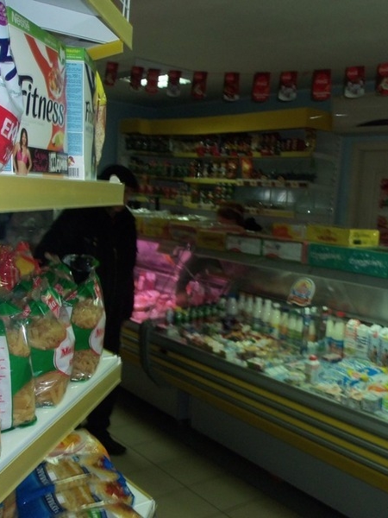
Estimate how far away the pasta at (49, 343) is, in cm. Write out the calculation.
Endpoints: (40, 279), (58, 404)
Actual size ≈ 23.9 cm
Apparent size = √((58 − 40)² + (404 − 279)²) = 126 px
Focal length ≈ 580 px
Depth = focal length × actual size / apparent size = 580 × 23.9 / 126 = 110.0 cm
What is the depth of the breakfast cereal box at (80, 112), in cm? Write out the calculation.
Endpoints: (80, 48), (80, 179)
Actual size ≈ 29.0 cm
Apparent size = 179 − 48 = 131 px
Depth = focal length × actual size / apparent size = 580 × 29.0 / 131 = 128.4 cm
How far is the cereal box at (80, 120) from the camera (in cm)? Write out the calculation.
Endpoints: (80, 48), (80, 179)
Actual size ≈ 29.0 cm
Apparent size = 179 − 48 = 131 px
Depth = focal length × actual size / apparent size = 580 × 29.0 / 131 = 128.4 cm
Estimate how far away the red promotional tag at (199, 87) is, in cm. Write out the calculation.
Endpoints: (200, 71), (197, 99)
Actual size ≈ 16.3 cm
Apparent size = √((200 − 197)² + (99 − 71)²) = 28 px
Depth = focal length × actual size / apparent size = 580 × 16.3 / 28 = 337.6 cm
